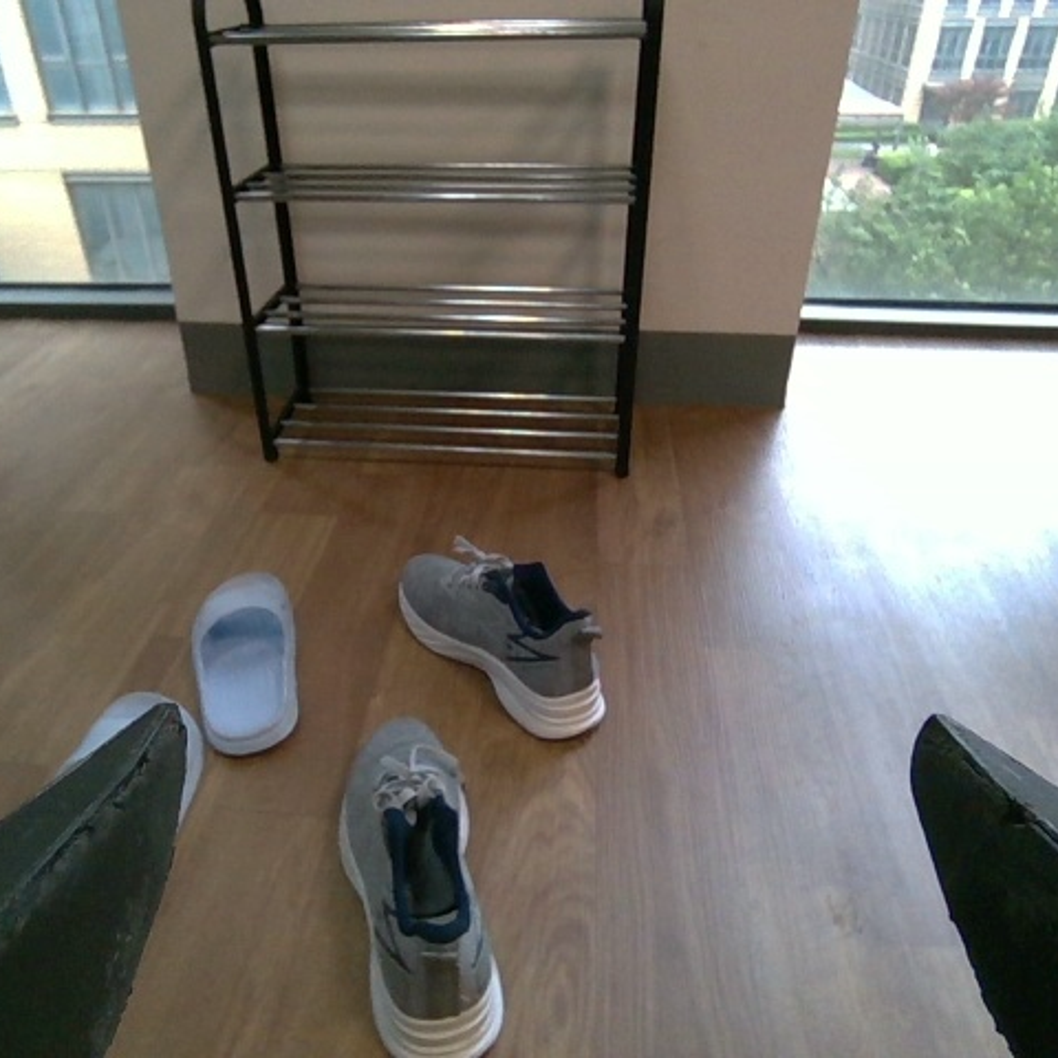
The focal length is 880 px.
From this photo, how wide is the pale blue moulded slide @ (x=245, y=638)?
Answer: About 9.7 centimetres across.
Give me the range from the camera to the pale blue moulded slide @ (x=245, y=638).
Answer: I'd say 86.5 centimetres.
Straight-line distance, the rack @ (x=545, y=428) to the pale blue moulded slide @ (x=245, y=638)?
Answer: Straight line: 60.6 centimetres.
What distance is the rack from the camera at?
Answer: The rack sits about 130.2 centimetres away.
